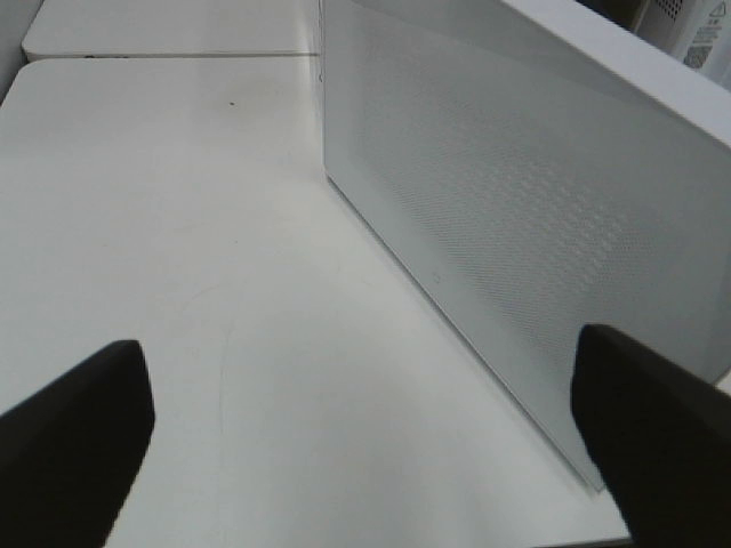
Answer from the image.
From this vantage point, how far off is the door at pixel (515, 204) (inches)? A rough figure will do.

13 in

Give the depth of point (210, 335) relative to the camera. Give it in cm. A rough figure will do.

43 cm

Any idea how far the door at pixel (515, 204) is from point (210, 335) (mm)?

249 mm

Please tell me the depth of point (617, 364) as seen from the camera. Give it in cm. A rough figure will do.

10 cm

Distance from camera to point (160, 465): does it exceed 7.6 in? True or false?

true

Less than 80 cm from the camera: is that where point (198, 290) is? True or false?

true

